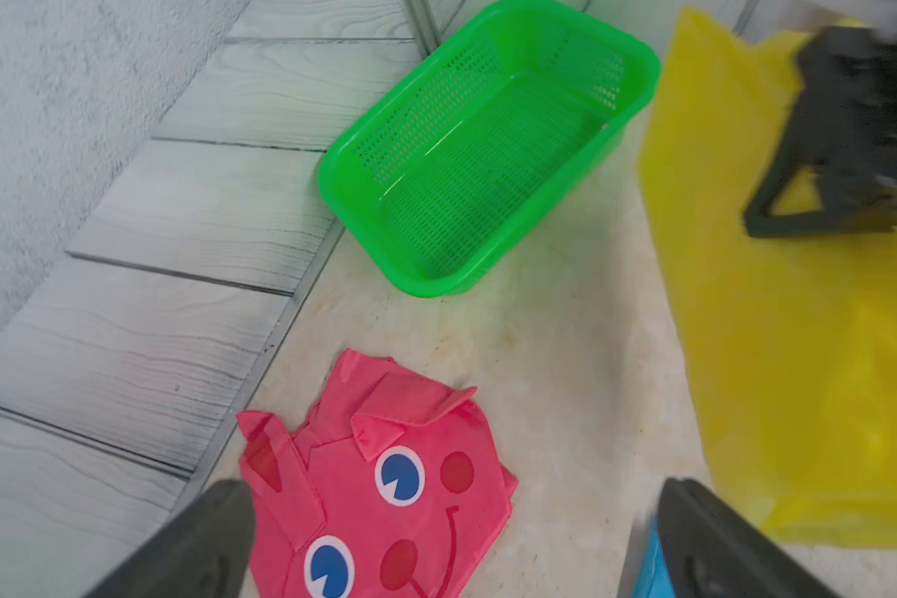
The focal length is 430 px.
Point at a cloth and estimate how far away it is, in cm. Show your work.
Location: (385, 487)
Edge pixels: (246, 479), (516, 479)
Span in the image = 516 - 246 = 270 px
Real span: about 28.1 cm
Distance = focal length * real span / span in the image = 430 * 28.1 / 270 = 44.8 cm
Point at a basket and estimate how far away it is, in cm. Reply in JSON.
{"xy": [449, 169], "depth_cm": 58.8}
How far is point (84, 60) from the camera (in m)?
0.61
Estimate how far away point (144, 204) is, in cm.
64.3
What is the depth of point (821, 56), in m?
0.16
